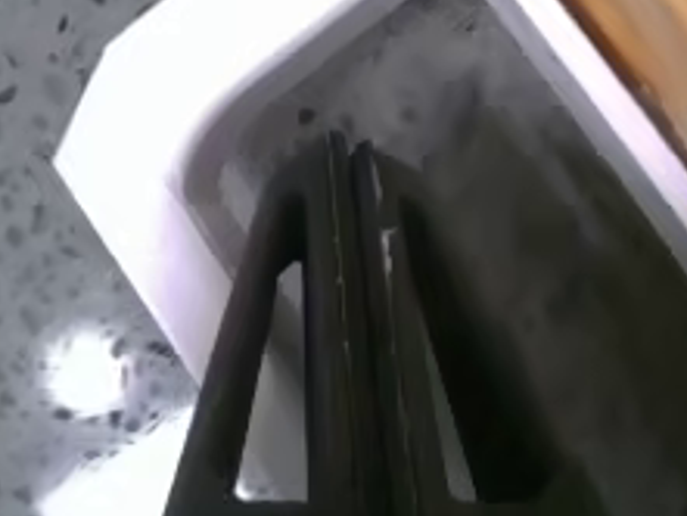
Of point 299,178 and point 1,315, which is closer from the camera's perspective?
point 299,178

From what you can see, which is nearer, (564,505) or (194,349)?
(564,505)

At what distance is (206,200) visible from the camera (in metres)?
0.127

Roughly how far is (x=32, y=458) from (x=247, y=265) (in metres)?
0.072

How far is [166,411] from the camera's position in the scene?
0.158 meters

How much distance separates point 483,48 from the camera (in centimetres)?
14.8

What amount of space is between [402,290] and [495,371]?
0.041 ft

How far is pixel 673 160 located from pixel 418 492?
0.159ft

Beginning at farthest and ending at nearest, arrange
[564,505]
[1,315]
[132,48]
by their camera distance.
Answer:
[1,315] → [132,48] → [564,505]

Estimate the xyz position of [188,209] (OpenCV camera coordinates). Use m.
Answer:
(-0.019, -0.006, 0.122)

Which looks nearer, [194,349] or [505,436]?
[505,436]

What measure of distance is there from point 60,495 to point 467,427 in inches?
3.64

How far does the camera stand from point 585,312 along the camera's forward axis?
0.148 metres

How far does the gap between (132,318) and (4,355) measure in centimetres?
2.3

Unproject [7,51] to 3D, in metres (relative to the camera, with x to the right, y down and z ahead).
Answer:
(-0.054, -0.033, 0.159)

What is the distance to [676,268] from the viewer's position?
0.479ft

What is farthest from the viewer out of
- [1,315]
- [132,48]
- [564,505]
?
[1,315]

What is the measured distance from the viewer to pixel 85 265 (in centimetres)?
15.8

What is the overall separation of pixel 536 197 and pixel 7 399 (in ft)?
0.293

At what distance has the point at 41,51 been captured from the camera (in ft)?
0.519

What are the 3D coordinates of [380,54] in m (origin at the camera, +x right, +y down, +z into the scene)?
(0.005, -0.030, 0.150)

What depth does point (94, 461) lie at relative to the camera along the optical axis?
0.160 m

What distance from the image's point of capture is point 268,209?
0.389 feet
